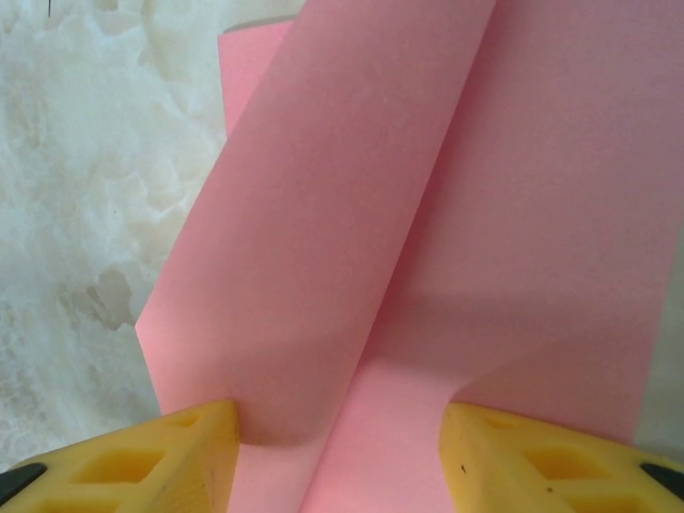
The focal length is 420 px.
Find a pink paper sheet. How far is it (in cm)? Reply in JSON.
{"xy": [260, 312], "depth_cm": 8.9}
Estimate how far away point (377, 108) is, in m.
0.08
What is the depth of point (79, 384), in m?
0.22
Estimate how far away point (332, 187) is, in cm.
8.3
